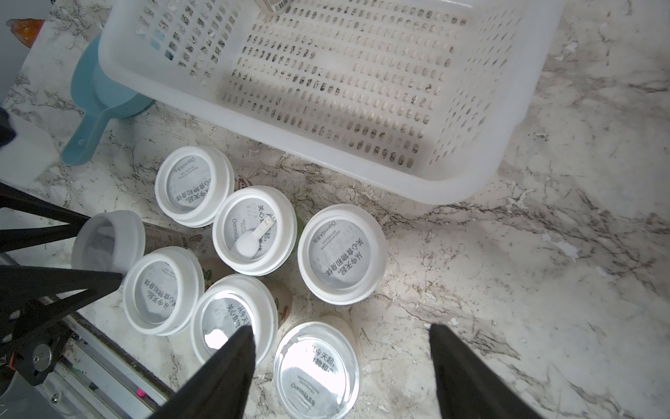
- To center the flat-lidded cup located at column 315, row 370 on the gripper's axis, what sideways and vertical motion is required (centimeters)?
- 1.7 centimeters to the left, 9.9 centimeters down
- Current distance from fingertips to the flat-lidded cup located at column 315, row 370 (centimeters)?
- 11.2 centimeters
